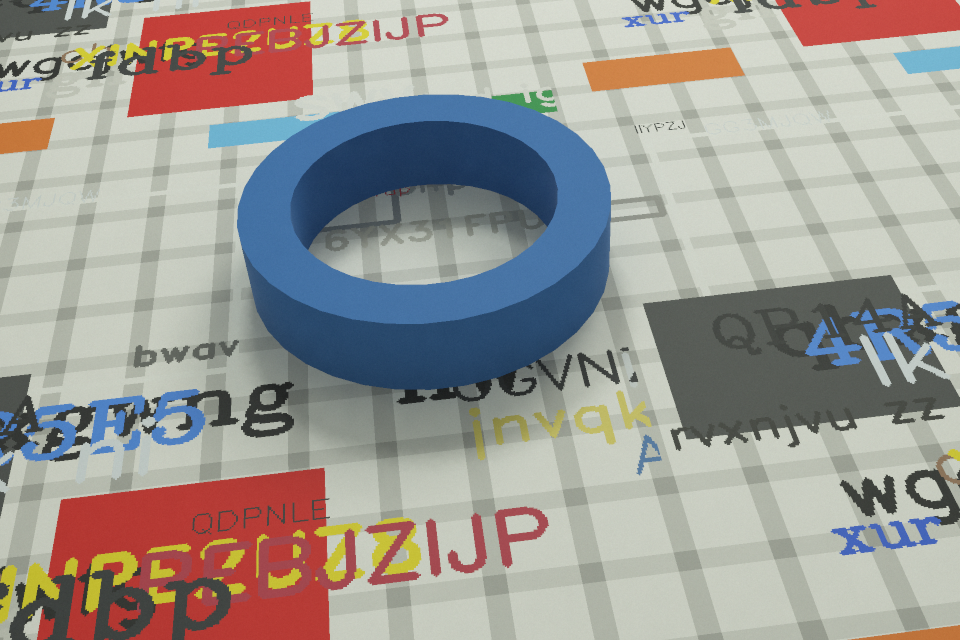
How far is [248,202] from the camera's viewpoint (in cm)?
34.6

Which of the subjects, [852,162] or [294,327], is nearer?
[294,327]

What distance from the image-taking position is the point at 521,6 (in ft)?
1.54

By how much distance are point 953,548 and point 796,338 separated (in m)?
0.07

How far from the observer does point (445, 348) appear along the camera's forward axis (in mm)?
313

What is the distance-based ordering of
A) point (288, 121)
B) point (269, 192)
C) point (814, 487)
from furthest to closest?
point (288, 121) → point (269, 192) → point (814, 487)

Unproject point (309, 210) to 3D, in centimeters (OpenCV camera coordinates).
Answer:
(-5.1, -3.3, 36.4)

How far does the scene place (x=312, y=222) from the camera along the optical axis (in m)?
0.37

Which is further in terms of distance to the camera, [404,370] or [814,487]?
[404,370]

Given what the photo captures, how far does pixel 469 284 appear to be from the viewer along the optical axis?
31.6 centimetres

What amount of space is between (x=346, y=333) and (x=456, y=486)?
0.162 feet

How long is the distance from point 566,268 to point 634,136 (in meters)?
0.10

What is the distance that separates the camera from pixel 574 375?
32.4 centimetres

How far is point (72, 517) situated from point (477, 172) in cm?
16.1

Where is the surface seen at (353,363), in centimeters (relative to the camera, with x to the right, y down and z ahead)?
(-3.3, 1.1, 32.0)

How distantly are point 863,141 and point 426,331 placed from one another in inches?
6.86

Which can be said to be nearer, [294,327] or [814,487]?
[814,487]

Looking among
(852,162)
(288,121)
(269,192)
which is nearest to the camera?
(269,192)

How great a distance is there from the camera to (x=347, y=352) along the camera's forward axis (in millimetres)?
318

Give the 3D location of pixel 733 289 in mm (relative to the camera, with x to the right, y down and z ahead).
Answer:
(72, -9, 345)

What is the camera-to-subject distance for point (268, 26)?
0.47m

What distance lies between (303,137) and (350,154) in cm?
1.5

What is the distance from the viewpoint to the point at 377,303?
312mm
